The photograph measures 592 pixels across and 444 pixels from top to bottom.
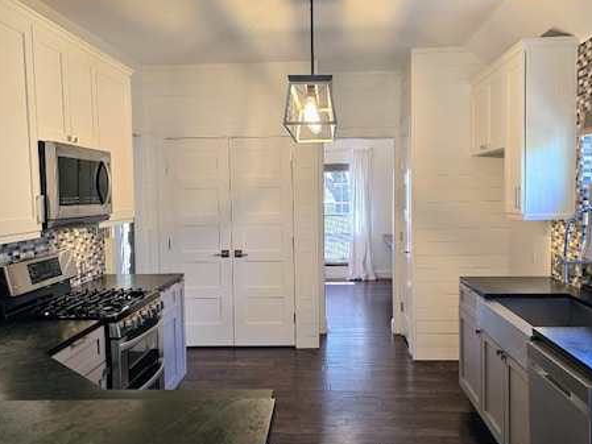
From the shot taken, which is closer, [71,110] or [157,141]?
[71,110]

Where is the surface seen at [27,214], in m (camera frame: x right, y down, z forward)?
(-1.21, -0.04, 2.45)

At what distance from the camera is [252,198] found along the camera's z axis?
520 centimetres

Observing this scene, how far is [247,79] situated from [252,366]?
2.61 meters

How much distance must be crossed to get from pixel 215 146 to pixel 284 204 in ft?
2.79

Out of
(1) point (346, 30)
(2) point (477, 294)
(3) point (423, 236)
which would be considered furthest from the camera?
(3) point (423, 236)

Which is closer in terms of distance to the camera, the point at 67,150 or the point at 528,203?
the point at 67,150

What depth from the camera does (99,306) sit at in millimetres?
2846

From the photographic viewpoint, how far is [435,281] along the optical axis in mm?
4737

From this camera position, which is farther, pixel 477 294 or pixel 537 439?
pixel 477 294

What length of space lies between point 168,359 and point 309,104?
6.31ft

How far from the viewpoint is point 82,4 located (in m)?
3.39

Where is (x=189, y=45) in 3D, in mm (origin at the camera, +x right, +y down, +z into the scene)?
(-860, -1419, 4417)

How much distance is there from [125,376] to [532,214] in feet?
8.37

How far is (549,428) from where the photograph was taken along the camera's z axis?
2146 millimetres

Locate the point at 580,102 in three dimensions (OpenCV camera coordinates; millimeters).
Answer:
(1701, -715, 3301)

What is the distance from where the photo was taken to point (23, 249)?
2.97m

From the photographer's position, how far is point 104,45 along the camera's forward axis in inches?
170

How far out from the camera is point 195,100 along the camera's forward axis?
17.0 ft

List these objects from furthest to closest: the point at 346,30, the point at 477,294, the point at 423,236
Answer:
1. the point at 423,236
2. the point at 346,30
3. the point at 477,294

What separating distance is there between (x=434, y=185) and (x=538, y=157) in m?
1.39

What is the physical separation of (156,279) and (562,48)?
2.99 m

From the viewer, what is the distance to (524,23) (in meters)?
3.50
